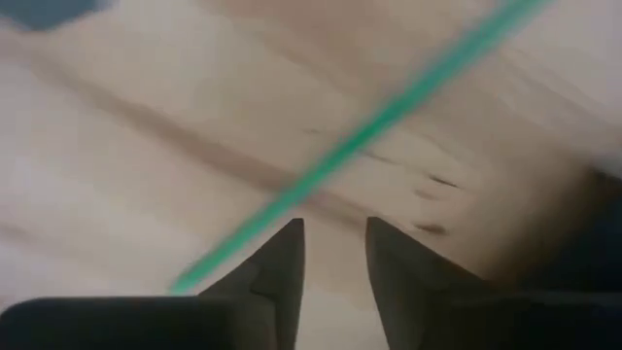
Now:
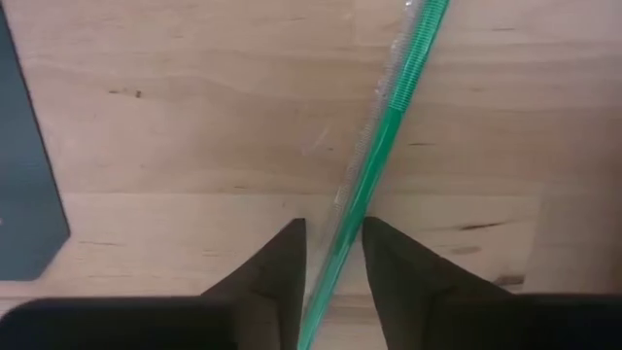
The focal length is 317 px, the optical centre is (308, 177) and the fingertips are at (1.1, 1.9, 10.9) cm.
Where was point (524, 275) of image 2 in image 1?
[453, 229]
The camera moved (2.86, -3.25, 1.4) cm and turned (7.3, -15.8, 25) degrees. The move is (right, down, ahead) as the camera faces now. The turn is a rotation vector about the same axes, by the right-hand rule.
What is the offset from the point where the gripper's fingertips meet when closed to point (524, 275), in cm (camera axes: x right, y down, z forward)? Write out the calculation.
In image 1: (453, 229)
Lens distortion: small
With the camera's turn undone = (453, 229) rotated by (-7.3, 15.8, -25) degrees = (600, 182)
Parallax in y = 182 - 275 = -93 px
Pixels from centre = 182 - 177 = 5 px
Depth = (focal length * move down - pixels from centre * move ahead) / parallax = (317 * (-3.25) - 5 * 1.4) / (-93) = (-1030.25 - 7) / (-93) = -1037.25 / (-93) = 11.2 cm
Right of the camera = (x - centre x) * depth / focal length = (524 - 308) * 11.2 / 317 = 7.6 cm
Down from the camera = (y - centre y) * depth / focal length = (275 - 177) * 11.2 / 317 = 3.5 cm
From the fingertips = (right, down, depth) - fingertips = (7.6, 3.5, 11.2) - (1.1, 1.9, 10.9) = (6.5, 1.6, 0.3) cm
Between the fingers? no
